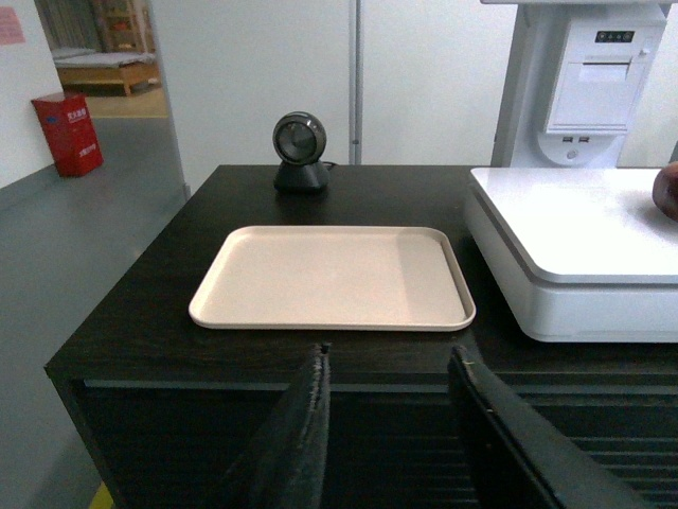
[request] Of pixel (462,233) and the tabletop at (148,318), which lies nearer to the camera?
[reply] tabletop at (148,318)
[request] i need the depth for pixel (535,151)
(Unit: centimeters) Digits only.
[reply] 65.8
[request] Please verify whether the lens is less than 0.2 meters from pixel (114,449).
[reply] no
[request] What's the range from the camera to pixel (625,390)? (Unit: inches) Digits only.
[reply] 15.2
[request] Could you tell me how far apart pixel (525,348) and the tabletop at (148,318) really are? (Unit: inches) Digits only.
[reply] 15.2
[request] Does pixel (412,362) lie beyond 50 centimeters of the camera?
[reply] no
